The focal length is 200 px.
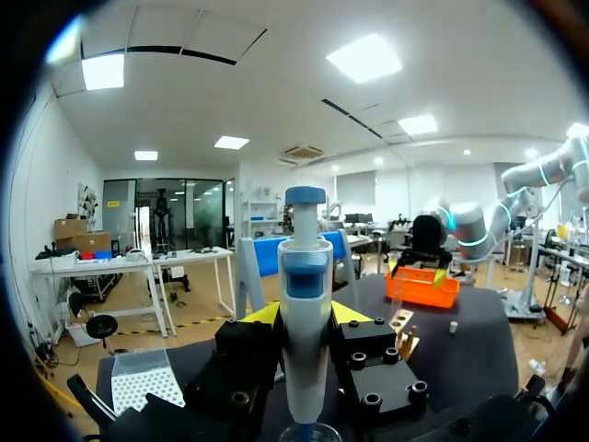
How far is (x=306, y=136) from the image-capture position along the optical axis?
11.525 feet

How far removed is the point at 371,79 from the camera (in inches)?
64.88

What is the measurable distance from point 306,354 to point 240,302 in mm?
321

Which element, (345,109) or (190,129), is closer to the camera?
(345,109)

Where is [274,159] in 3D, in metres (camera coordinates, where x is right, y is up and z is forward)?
(-0.783, 1.907, 5.016)

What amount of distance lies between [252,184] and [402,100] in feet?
13.760

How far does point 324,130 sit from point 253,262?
136.94 inches

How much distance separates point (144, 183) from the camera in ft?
13.470

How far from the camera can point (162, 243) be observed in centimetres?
238.1

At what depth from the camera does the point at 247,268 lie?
32.5cm

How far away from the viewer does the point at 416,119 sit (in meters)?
2.312

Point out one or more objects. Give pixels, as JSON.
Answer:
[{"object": "pipette", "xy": [306, 267]}]

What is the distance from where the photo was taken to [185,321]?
164.4 cm

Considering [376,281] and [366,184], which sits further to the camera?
[366,184]

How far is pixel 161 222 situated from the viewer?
93.80 inches

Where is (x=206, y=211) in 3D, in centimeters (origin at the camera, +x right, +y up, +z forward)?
(-302.4, 59.0, 555.4)

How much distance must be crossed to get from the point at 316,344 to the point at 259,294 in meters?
0.249

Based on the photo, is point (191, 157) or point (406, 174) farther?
point (406, 174)
